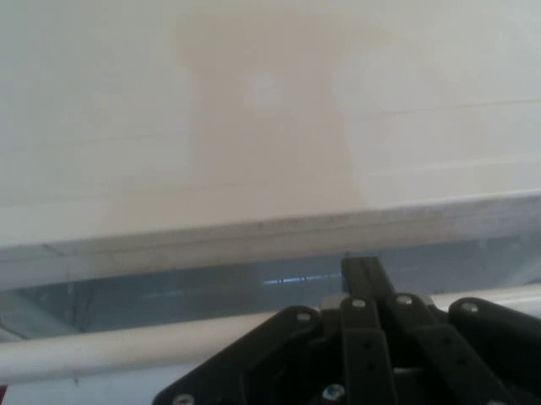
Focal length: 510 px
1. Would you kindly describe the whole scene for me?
A black gripper with visible screws reaches in from the bottom of the photo, towards the right. Behind it is a long off-white bar, with a greyish panel beyond it. The upper part of the view is filled by a pale, flat surface with a beige patch and a straight edge.
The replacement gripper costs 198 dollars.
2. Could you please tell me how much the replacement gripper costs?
198 dollars
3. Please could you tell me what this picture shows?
It shows a black gripper close to a long off-white bar, beneath a pale surface with a beige patch.
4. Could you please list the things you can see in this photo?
Black gripper, pale flat surface, off-white bar, greyish panel
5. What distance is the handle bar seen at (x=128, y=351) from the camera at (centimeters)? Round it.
24 centimeters
